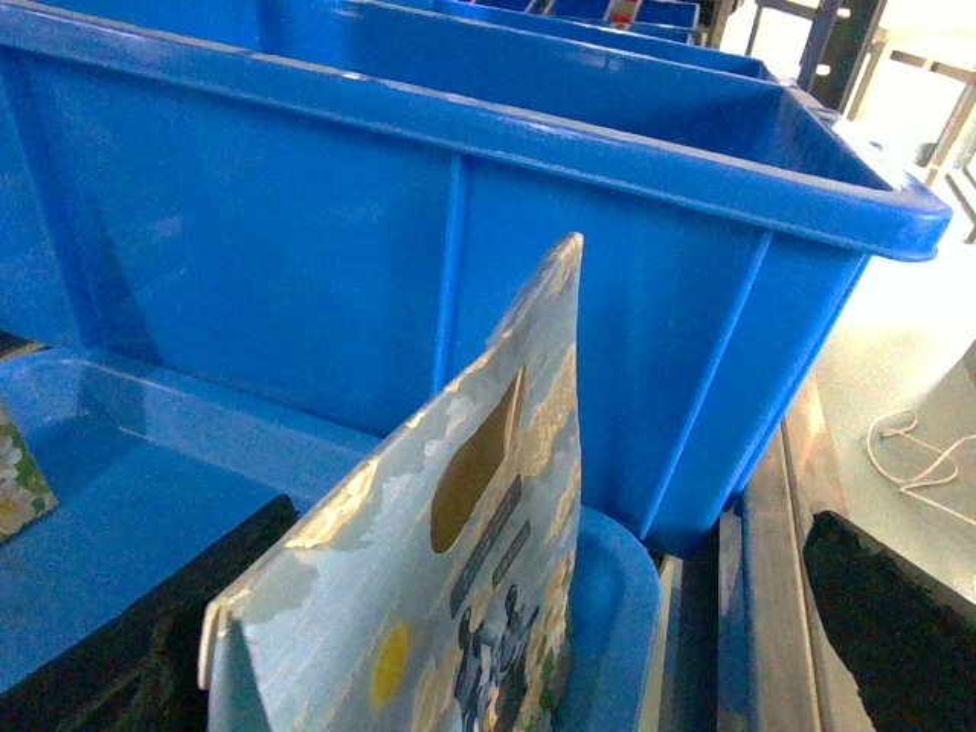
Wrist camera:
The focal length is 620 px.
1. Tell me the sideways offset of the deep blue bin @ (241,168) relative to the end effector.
10.5cm left to line up with the deep blue bin @ (241,168).
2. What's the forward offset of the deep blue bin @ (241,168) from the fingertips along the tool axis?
15.3cm along the approach axis.
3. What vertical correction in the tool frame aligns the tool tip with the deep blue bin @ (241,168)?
2.6cm up relative to the gripper axis.
